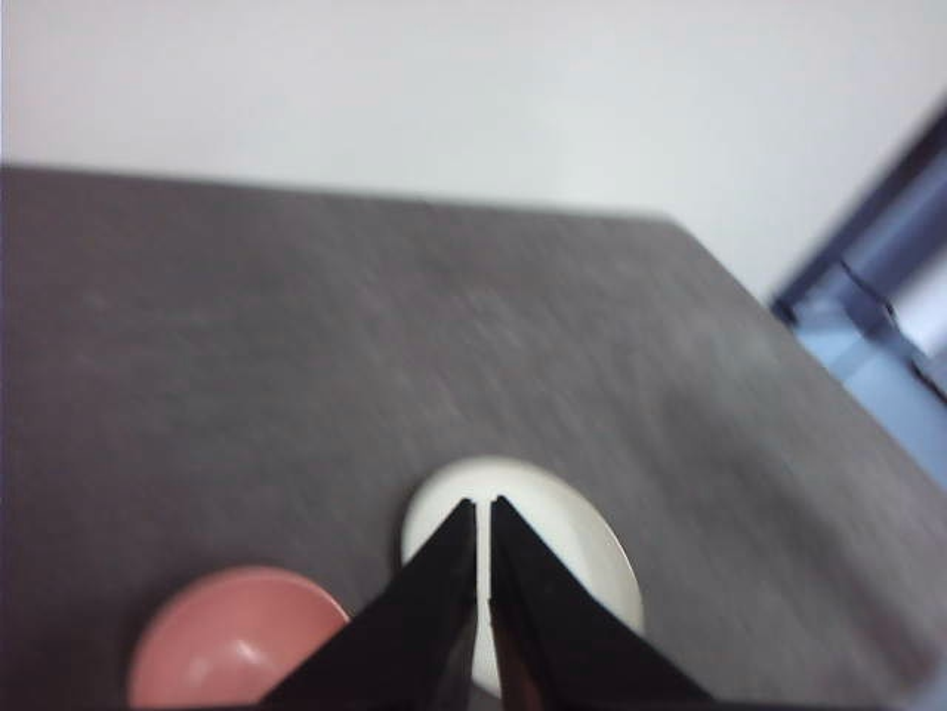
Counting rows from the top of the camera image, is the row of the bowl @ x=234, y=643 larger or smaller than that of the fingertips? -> The row number is larger for the bowl @ x=234, y=643.
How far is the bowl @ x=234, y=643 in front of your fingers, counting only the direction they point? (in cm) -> That'd be 22.6 cm.
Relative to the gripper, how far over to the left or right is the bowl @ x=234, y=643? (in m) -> Maybe 0.157 m to the left.
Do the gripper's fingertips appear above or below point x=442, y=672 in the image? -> The gripper's fingertips appear above point x=442, y=672 in the image.
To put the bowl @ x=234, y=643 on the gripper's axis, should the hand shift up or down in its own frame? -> Shift down.
